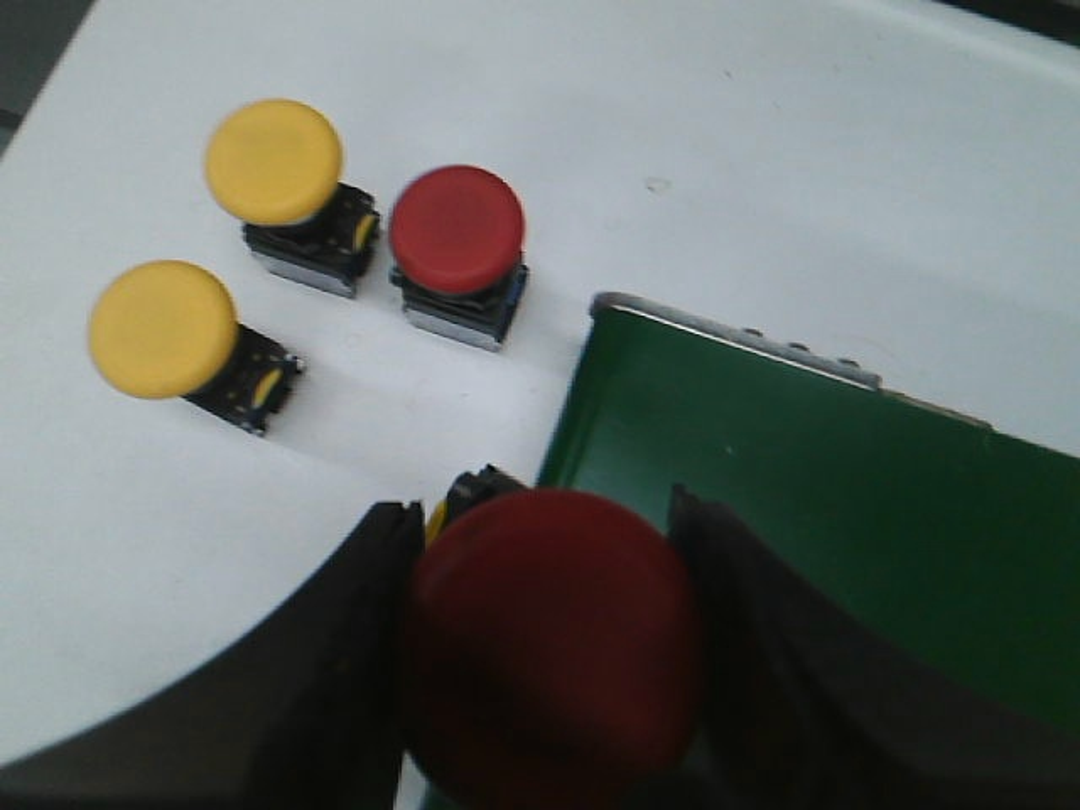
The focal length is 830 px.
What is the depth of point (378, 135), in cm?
31.7
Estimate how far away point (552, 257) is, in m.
0.307
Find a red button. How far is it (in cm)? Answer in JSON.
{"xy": [552, 642], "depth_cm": 9.8}
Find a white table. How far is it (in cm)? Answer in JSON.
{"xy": [709, 152], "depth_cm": 31.9}
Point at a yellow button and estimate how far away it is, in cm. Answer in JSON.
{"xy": [274, 164], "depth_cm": 23.3}
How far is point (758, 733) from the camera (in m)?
0.087
